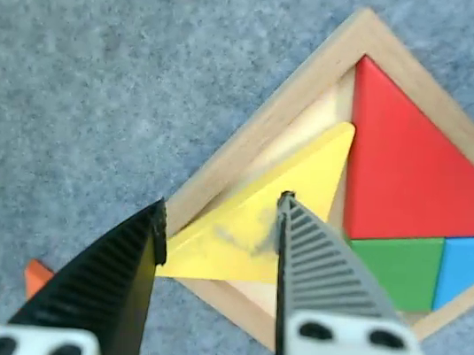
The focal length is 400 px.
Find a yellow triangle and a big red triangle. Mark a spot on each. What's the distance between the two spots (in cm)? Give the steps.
Yellow triangle: pixel (227, 245), depth: about 14.9 cm
Big red triangle: pixel (409, 188), depth: about 14.6 cm
Difference across the image: about 6.9 cm
Depth difference = 14.9 - 14.6 = 0.3 cm
Straight-line distance = sqrt(difference across the image^2 + depth difference^2) = sqrt(6.9^2 + 0.3^2) = 6.9 cm
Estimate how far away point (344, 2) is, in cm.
13.3
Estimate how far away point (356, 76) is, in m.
0.14
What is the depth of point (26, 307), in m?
0.08
